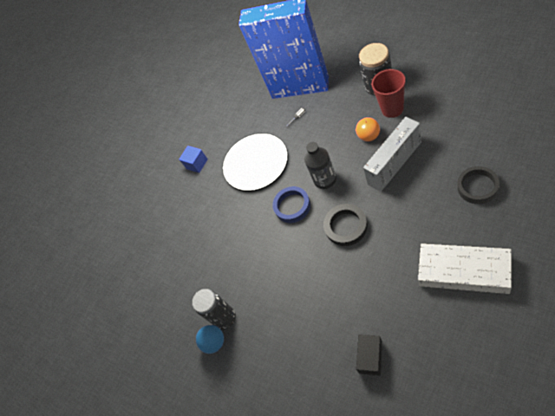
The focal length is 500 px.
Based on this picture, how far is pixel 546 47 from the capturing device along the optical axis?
4.497 feet

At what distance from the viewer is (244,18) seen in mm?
1341

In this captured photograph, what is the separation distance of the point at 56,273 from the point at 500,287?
3.955 feet

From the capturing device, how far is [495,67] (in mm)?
1388

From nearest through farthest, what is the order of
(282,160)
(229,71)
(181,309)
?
(181,309)
(282,160)
(229,71)

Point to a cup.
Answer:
(388, 85)

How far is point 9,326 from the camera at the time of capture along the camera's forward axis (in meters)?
1.441

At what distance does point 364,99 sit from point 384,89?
0.086m

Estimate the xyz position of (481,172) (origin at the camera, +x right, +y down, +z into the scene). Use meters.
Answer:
(0.502, -0.088, 1.231)

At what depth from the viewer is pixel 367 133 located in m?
1.347

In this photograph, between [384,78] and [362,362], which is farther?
[384,78]

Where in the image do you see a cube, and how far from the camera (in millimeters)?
(193, 159), 1479 millimeters

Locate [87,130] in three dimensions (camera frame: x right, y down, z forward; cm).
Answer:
(-67.1, -27.4, 176.7)

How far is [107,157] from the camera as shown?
5.477ft

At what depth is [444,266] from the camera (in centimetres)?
111.6

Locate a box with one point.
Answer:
(285,48)

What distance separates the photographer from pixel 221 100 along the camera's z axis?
1643mm

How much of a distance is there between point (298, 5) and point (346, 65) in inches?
12.26

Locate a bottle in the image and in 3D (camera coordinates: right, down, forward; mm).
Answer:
(319, 166), at (106, -104, 1267)

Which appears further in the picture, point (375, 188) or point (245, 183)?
point (245, 183)

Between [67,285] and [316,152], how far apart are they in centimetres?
82.2
